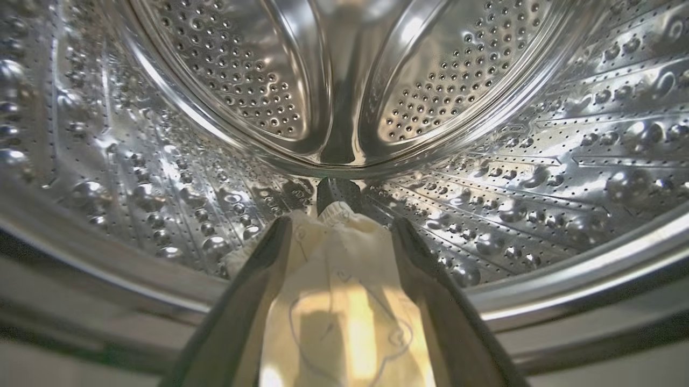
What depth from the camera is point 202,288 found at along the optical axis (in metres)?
0.132

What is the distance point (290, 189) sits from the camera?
308 mm

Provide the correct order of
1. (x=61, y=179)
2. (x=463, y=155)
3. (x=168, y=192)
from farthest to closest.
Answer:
(x=463, y=155) > (x=168, y=192) > (x=61, y=179)

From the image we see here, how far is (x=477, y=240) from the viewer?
9.36 inches

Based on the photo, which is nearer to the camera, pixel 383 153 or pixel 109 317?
pixel 109 317

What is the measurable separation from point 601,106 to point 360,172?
243mm

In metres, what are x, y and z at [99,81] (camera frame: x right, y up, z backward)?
(-0.194, 0.085, -0.201)

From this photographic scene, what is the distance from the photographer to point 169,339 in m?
0.114

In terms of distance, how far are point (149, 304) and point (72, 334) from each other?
0.028 metres

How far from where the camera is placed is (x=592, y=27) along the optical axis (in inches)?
8.50

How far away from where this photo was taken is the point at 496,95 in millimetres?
289

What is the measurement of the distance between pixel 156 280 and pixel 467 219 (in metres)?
0.250

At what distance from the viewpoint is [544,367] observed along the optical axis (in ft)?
0.323

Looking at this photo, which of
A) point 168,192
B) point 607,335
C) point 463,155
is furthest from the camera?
point 463,155

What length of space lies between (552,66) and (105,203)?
1.310ft

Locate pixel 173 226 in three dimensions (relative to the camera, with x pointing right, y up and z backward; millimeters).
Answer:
(-134, -30, -206)

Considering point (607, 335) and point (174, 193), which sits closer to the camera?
point (607, 335)

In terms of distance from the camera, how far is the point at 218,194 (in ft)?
0.824

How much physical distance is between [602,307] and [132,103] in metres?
0.336

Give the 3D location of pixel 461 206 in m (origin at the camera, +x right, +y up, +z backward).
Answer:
(0.121, -0.019, -0.269)

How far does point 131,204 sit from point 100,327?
0.114m

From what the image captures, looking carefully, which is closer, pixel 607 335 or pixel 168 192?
pixel 607 335

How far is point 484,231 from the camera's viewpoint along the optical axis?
23.9cm
